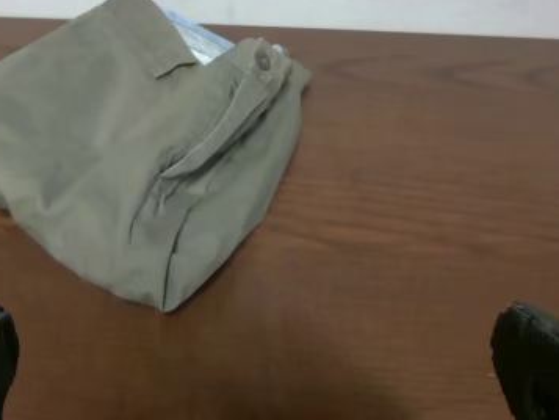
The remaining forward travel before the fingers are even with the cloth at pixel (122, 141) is 9.8 in.
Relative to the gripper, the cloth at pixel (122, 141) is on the left.
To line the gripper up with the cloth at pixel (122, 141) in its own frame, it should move 3.6 in left and 3.0 in down.
